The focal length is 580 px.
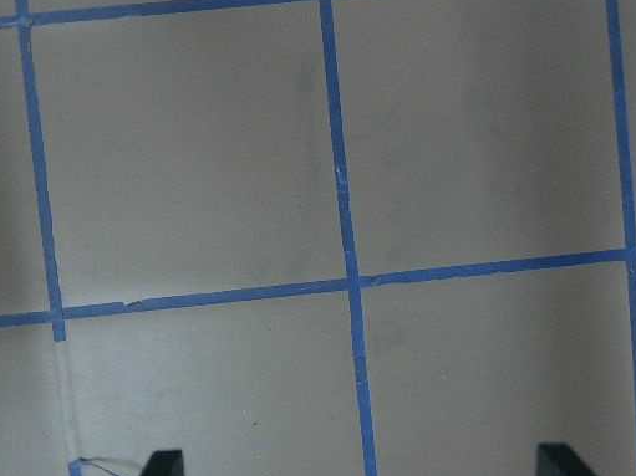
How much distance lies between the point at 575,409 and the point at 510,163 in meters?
0.22

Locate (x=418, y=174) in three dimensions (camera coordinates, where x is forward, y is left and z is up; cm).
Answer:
(48.0, -8.3, 5.2)

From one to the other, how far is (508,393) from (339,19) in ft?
1.12

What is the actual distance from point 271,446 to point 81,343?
180 millimetres

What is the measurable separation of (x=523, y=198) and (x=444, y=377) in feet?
0.54

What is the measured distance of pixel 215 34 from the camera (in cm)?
47.0

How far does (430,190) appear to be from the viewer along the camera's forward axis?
0.48m

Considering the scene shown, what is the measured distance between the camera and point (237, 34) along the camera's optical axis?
1.543 feet

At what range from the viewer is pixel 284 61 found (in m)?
0.47

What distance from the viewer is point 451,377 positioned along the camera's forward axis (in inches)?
19.18

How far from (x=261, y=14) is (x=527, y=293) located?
318 mm

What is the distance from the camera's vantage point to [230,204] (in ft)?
1.56

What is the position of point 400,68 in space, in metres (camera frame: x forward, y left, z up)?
(0.477, -0.067, 0.138)

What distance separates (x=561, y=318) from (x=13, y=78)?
0.49 m

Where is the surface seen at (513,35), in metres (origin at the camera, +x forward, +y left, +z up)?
(0.480, -0.160, 0.166)

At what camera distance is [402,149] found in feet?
1.57

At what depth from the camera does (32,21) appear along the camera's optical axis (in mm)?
463

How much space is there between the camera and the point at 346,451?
48.6 centimetres
